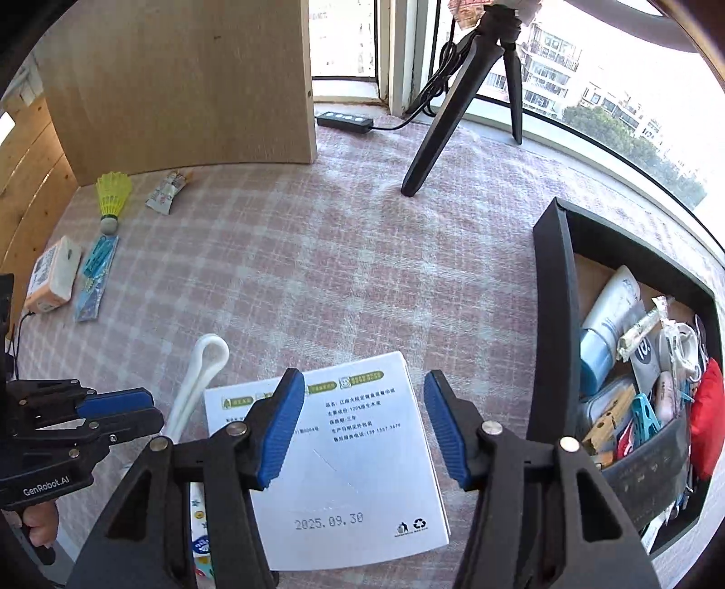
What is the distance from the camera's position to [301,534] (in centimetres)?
13.0

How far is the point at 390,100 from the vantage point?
268mm

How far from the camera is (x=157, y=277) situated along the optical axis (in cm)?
20.6

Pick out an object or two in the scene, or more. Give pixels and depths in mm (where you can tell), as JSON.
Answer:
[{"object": "tissue pack", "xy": [52, 277]}, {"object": "checked cloth", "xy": [295, 272], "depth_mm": 201}, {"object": "white box", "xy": [363, 490]}, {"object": "black container", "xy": [551, 326], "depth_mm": 162}, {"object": "wooden board", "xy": [181, 77]}]

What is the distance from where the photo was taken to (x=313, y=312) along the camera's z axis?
0.189m

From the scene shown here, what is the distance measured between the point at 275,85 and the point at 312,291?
17.6cm

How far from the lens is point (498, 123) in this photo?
258mm

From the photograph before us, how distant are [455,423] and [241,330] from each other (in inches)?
6.22

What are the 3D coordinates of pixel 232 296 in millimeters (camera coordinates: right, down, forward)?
(-99, -4, 196)

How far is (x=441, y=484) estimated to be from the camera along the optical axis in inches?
5.69

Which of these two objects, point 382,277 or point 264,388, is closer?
point 264,388

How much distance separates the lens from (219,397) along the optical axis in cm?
16.5

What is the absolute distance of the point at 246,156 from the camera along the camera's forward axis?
0.783ft

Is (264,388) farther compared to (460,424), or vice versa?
(264,388)

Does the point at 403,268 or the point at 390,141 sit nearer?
the point at 403,268

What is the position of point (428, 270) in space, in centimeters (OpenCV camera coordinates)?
(4.7, -2.3, 19.8)

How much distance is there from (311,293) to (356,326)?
0.040 metres

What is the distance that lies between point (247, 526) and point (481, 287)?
0.643ft
